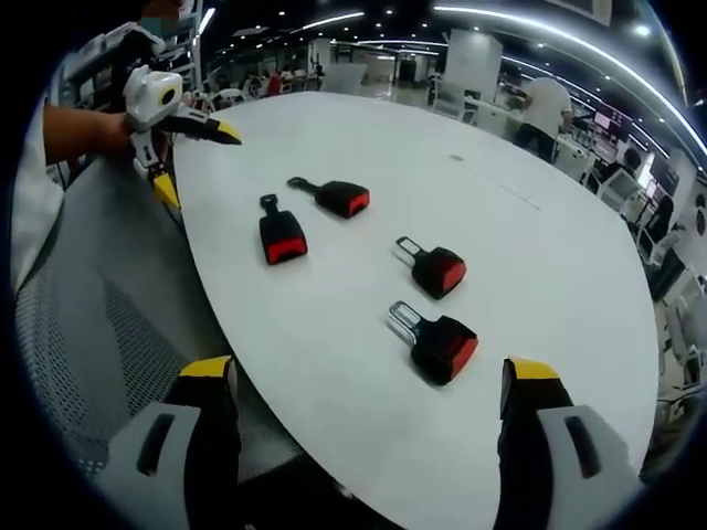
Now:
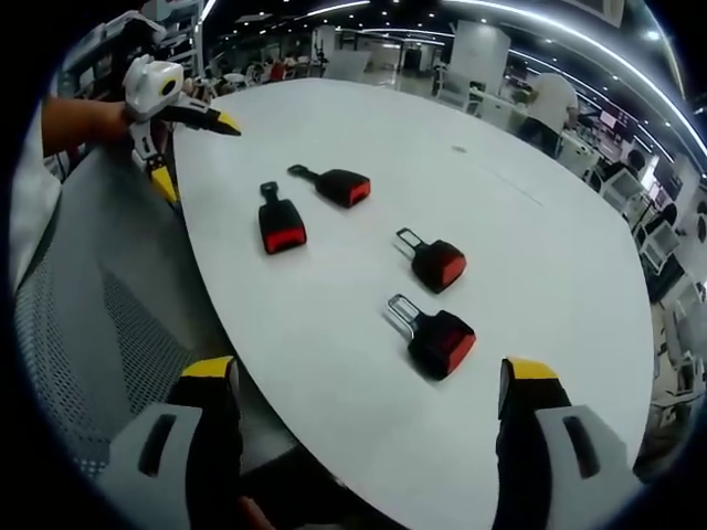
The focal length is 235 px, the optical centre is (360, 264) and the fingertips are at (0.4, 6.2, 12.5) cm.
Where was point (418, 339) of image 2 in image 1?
[420, 345]
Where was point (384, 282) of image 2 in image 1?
[385, 289]
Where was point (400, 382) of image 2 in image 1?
[403, 388]
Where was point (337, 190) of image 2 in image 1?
[336, 201]
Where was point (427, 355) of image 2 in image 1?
[430, 360]
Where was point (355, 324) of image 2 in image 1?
[357, 331]
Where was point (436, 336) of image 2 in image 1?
[439, 341]
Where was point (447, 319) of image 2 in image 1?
[449, 324]
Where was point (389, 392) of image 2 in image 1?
[393, 398]
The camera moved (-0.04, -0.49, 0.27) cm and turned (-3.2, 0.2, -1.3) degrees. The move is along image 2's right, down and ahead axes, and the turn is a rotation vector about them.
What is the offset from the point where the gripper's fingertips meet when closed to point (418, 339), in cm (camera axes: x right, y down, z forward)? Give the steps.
In image 1: (420, 345)
Lens distortion: small
Corrected for the turn = (420, 345) rotated by (3.2, -0.2, 1.3) degrees = (416, 332)
Disparity in y = 332 − 339 = -7 px, too small to triangulate
Depth by eye ≈ 19.6 cm
Right of the camera ≈ 5.1 cm
Down from the camera ≈ 6.6 cm
From the fingertips = (right, down, depth) − fingertips = (5.1, 6.6, 19.6) − (0.4, 6.2, 12.5) = (4.7, 0.4, 7.1) cm
Would closing now pinch that exact spot? no
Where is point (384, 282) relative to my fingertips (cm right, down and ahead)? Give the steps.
In image 1: (385, 289)
Lens distortion: small
Corrected for the turn = (385, 289) rotated by (3.2, -0.2, 1.3) degrees = (384, 276)
Disparity in y = 276 − 282 = -6 px, too small to triangulate
Depth by eye ≈ 25.7 cm
Right of the camera = (x − centre x) × depth ÷ focal length = (384 − 360) × 25.7 ÷ 235 = 2.6 cm
Down from the camera = (y − centre y) × depth ÷ focal length = (282 − 264) × 25.7 ÷ 235 = 2.0 cm
From the fingertips = (right, down, depth) − fingertips = (2.6, 2.0, 25.7) − (0.4, 6.2, 12.5) = (2.2, -4.2, 13.2) cm
Would closing now pinch that exact spot? no
